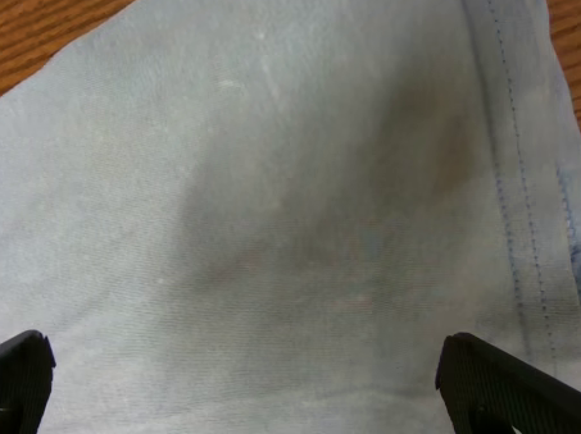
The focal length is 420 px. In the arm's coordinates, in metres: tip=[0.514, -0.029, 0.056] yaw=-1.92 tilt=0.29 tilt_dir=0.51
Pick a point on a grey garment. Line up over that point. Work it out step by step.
Grey garment: pixel (272, 192)
Going straight down, the gripper lands at: (281, 260)
Error right in the image ≈ -0.004 m
Error up in the image ≈ 0.025 m
Image right, in the arm's axes = (cos(yaw), sin(yaw)) = (cos(-1.92), sin(-1.92)) = (-0.342, -0.940)
Image up, in the arm's axes = (-sin(yaw), cos(yaw)) = (0.940, -0.342)
Move = error right × image right + error up × image up = -0.004 × (-0.342, -0.940) + 0.025 × (0.940, -0.342) = (0.025, -0.005) m
New position = tip + move = (0.514, -0.029) + (0.025, -0.005) = (0.539, -0.034) m
Distance to move = √(0.025² + (-0.005)²) = 0.025 m
Lined up before moving (within 0.02 m)? 0.025 ≥ 0.02, so no
